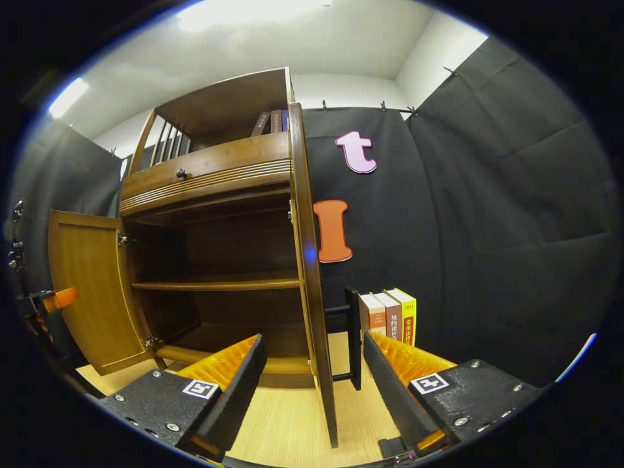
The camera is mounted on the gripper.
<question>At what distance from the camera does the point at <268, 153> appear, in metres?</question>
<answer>0.442m</answer>
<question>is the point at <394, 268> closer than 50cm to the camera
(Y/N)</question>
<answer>N</answer>
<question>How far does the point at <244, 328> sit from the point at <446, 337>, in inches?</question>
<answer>39.4in</answer>
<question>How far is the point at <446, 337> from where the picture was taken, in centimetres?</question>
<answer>79.9cm</answer>
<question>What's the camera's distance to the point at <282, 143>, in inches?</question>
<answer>17.5in</answer>
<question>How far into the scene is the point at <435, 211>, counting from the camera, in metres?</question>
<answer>0.967m</answer>
